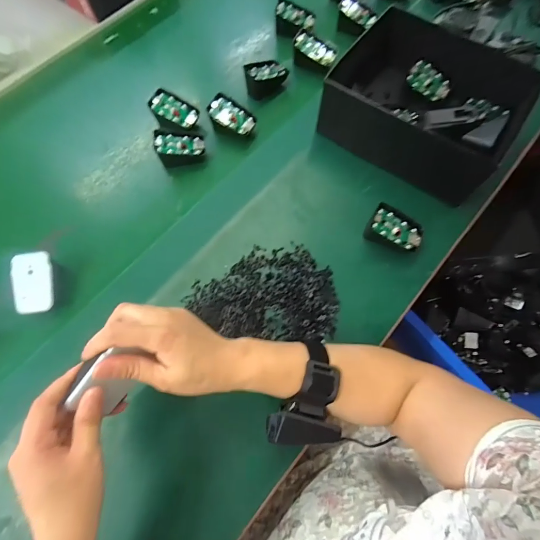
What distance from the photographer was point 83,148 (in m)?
0.58

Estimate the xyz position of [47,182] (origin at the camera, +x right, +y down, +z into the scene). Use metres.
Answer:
(-0.359, -0.141, 0.539)

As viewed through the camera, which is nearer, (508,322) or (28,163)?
(28,163)

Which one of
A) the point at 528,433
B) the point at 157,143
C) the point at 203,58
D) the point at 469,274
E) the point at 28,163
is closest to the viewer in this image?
the point at 528,433

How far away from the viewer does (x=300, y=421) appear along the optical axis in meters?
0.31

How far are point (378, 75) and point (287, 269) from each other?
1.087ft

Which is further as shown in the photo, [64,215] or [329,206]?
[64,215]

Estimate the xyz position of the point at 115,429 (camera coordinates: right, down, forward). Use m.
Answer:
(-0.170, 0.177, 0.367)

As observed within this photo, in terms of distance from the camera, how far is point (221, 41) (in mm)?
748

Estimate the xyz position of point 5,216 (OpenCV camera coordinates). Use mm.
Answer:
(-406, -83, 512)

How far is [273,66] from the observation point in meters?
0.52

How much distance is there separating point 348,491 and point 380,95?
0.53 m

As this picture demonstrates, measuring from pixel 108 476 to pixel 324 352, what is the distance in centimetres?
26.0

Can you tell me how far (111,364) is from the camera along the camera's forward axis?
0.27 meters

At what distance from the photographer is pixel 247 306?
15.90 inches

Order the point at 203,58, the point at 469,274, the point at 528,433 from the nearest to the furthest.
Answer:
the point at 528,433, the point at 469,274, the point at 203,58

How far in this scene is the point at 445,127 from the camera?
0.45 meters

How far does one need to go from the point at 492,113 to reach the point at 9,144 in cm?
68.8

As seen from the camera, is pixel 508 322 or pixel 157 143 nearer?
pixel 157 143

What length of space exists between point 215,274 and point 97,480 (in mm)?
238

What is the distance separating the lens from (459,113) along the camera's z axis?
0.45m

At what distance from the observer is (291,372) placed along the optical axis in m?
0.30

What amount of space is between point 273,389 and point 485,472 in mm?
159
